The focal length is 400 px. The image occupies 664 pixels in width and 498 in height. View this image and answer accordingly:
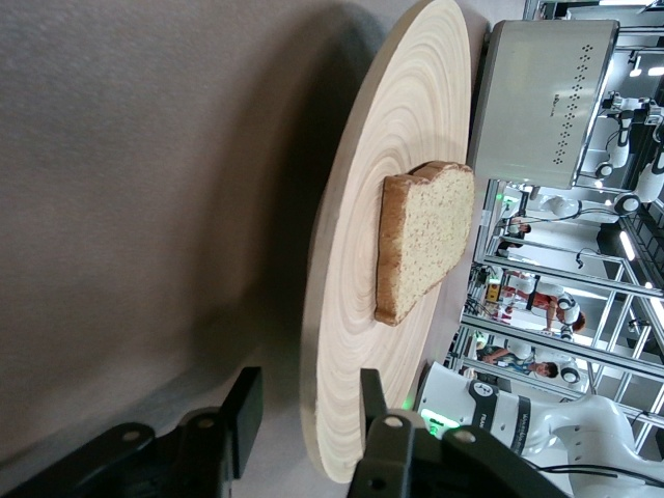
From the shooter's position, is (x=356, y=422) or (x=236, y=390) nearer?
(x=236, y=390)

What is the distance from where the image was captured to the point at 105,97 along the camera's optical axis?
10.2 cm

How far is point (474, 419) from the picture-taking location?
0.78 metres

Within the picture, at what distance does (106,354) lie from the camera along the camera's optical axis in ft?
0.39

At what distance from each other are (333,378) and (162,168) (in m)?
0.15

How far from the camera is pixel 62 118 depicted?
3.69 inches

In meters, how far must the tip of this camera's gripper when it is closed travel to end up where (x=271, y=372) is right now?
0.06

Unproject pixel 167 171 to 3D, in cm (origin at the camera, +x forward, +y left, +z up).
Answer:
(12.5, 5.2, 2.6)

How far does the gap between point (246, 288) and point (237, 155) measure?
0.06 metres

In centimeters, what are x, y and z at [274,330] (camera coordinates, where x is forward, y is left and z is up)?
(21.0, 3.2, -4.0)

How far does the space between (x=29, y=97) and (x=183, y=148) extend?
0.150 feet

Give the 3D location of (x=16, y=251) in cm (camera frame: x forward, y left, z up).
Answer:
(9.1, 7.3, 0.0)

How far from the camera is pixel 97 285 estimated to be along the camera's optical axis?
0.11 meters

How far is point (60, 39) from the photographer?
0.295 ft

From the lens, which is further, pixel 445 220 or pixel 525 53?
pixel 525 53

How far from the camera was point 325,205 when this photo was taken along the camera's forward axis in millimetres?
142

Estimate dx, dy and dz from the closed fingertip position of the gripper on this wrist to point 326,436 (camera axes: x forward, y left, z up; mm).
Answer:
(31, -6, -27)

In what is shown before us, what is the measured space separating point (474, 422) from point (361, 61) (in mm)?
748

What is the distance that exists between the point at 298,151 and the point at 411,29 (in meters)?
0.07

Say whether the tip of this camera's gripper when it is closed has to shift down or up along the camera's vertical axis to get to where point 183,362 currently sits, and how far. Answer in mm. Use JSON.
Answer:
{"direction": "up", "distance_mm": 21}

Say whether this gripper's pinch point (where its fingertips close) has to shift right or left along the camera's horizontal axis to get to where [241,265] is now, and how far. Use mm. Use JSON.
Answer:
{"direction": "left", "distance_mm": 30}

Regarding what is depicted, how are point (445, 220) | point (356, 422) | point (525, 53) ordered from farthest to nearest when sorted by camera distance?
point (525, 53)
point (445, 220)
point (356, 422)

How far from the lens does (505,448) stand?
104 mm

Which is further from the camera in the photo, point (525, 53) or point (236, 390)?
point (525, 53)

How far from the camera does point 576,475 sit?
0.68 meters

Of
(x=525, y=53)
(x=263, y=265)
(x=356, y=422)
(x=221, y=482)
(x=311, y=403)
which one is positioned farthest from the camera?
(x=525, y=53)

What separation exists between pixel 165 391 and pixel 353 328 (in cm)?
13.9
